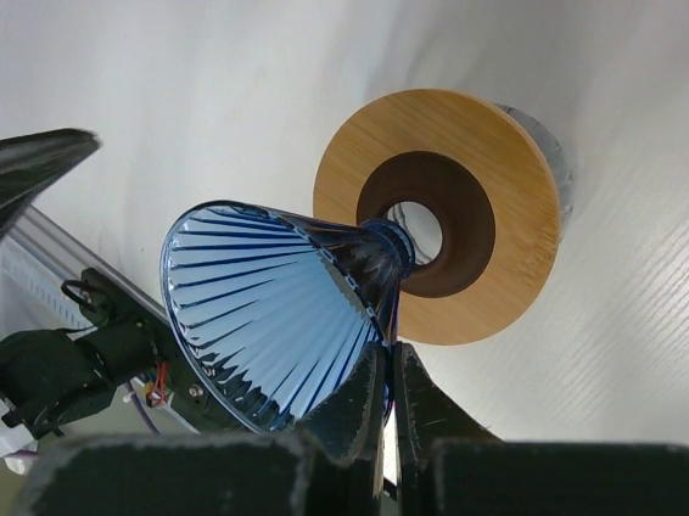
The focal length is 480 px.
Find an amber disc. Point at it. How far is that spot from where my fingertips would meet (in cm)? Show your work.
Where the fingertips would meet: at (391, 348), depth ≈ 14.9 cm
Amber disc: at (487, 158), depth ≈ 20.6 cm
Ahead = object depth - fingertip depth = 20.6 - 14.9 = 5.7 cm
Right of the fingertips ≈ 4.1 cm
Down from the fingertips ≈ -7.6 cm
Straight-line distance = sqrt(ahead^2 + right^2 + down^2) = sqrt(5.7^2 + 4.1^2 + (-7.6)^2) = 10.3 cm
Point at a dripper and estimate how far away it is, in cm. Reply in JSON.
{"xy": [262, 310], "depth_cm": 20.0}
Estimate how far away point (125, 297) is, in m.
0.51
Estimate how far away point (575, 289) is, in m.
0.31
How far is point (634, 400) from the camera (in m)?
0.32
